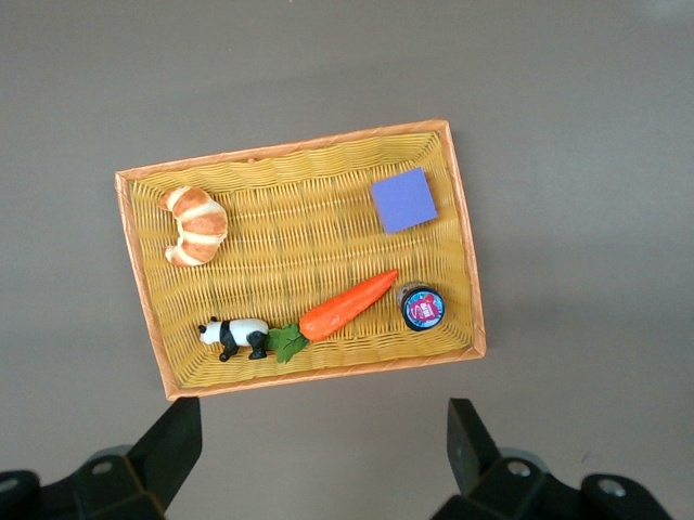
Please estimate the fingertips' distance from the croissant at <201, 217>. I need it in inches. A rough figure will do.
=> About 15 in straight-line.
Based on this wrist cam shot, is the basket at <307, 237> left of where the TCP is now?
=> yes
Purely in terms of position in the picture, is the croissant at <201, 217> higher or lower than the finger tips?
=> The croissant at <201, 217> is higher in the picture.
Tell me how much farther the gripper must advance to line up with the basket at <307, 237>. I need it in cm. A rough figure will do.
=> Approximately 39 cm.
